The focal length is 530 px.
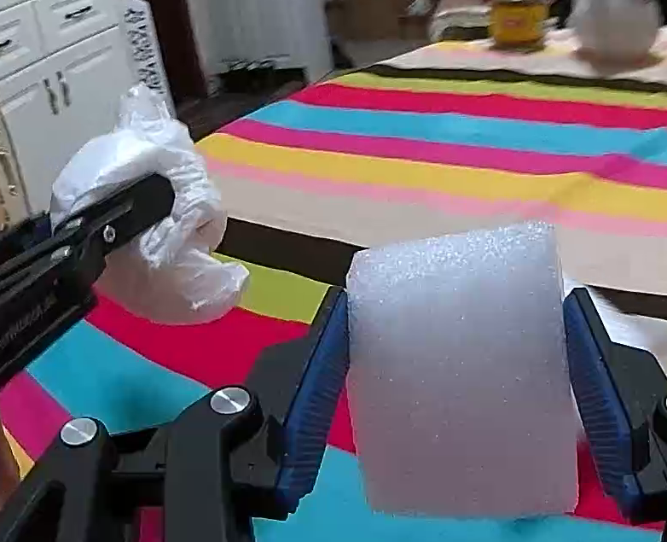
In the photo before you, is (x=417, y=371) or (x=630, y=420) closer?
(x=630, y=420)

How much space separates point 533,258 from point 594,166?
35.5 cm

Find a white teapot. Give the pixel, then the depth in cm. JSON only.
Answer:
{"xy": [616, 2], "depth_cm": 52.9}

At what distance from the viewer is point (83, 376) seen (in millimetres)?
326

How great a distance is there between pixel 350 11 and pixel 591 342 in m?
4.352

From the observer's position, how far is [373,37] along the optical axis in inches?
155.32

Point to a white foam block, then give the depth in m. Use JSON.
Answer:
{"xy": [462, 359], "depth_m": 0.112}

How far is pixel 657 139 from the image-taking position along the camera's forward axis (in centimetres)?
41.3

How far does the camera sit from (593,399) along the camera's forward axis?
8.9cm

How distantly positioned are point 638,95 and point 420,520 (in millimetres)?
522

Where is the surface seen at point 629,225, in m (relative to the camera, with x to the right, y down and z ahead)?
(0.208, -0.027, 0.331)

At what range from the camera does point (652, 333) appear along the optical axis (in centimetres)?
20.9

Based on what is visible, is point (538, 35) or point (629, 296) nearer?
point (629, 296)

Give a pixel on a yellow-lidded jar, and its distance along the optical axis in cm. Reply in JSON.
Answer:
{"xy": [520, 9], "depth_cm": 65.7}

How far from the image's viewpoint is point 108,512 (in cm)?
7.4

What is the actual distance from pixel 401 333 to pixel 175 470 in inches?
2.44

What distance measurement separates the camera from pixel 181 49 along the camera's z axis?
3.248m

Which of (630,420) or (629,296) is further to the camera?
(629,296)

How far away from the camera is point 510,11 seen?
0.665m

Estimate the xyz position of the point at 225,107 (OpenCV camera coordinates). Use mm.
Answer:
(-721, -1007, 3215)
